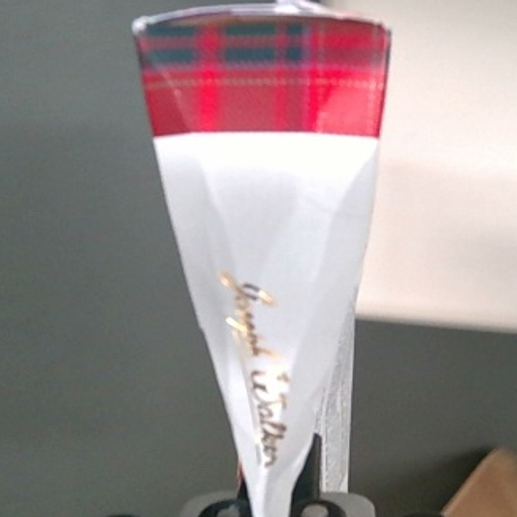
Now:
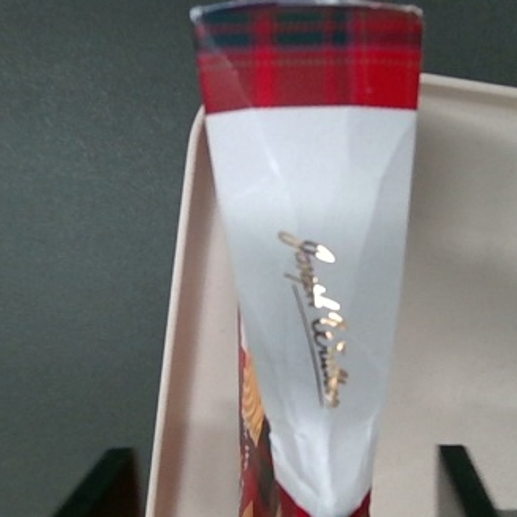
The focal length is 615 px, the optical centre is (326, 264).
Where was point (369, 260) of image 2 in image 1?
moved
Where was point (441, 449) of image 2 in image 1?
on the gripper
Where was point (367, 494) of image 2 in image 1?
moved
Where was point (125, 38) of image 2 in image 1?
out of view
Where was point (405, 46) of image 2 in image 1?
moved
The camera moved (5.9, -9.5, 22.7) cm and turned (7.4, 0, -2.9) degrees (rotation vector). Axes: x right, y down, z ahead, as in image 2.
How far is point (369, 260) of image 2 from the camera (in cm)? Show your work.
Same point in image 1: it moved, so can't triangulate
Depth ≈ 10.5 cm
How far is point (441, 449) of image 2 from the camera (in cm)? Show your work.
Same point in image 1: it moves with the camera, so can't triangulate
Depth ≈ 14.5 cm
